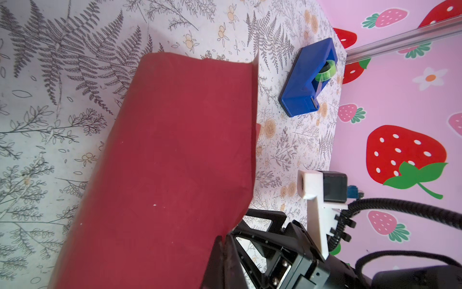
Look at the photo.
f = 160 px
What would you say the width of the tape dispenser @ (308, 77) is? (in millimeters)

80 millimeters

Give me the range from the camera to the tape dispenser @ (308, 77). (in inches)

12.9 inches

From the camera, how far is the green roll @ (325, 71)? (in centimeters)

33.7 centimeters

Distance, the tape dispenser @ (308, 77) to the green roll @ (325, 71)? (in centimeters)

4.3 centimeters

